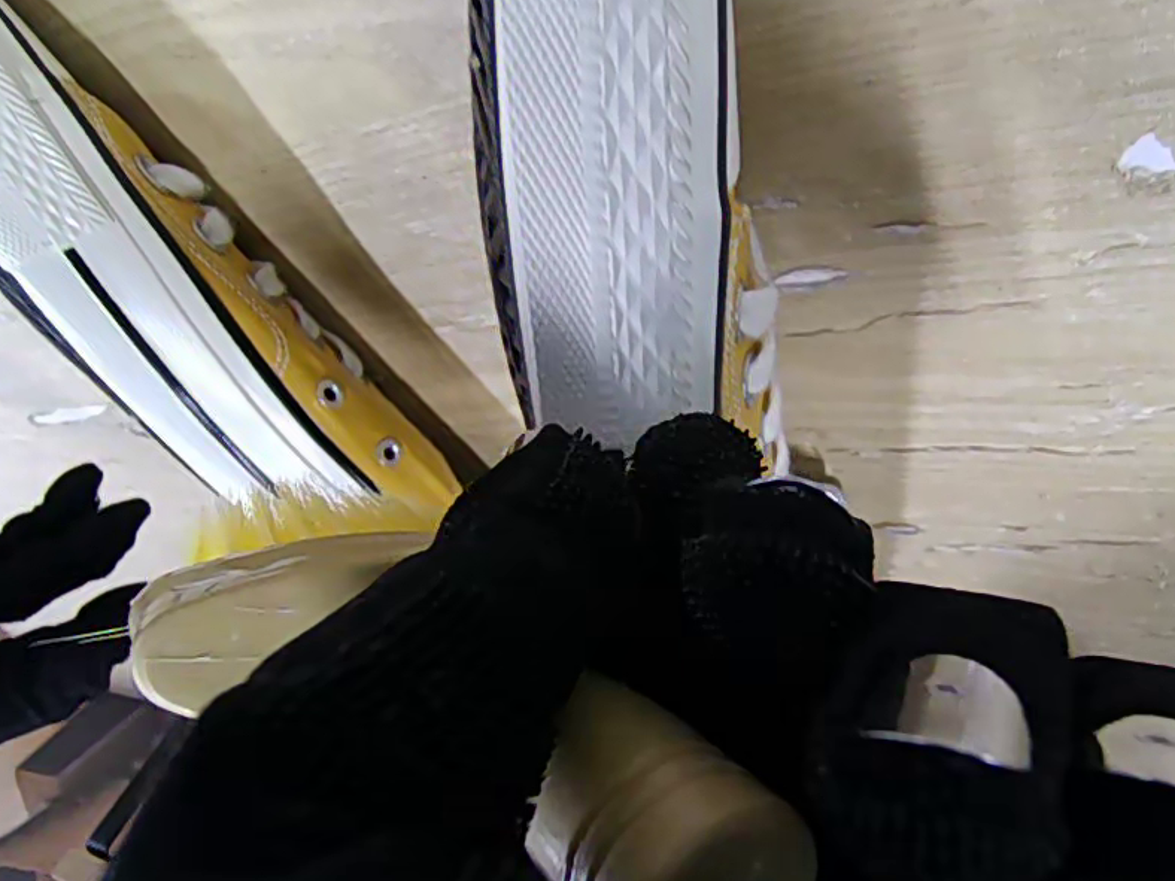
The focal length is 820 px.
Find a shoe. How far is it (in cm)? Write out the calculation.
Location: (90, 228)
Edge pixels: (24, 315), (174, 165)
Apparent span = √((174 - 24)² + (315 - 165)²) = 212 px
Actual span ≈ 5.3 cm
Distance from the camera = focal length × actual span / apparent span = 820 × 5.3 / 212 = 20.5 cm
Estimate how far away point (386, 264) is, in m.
0.236
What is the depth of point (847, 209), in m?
0.174
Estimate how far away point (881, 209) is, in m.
0.172
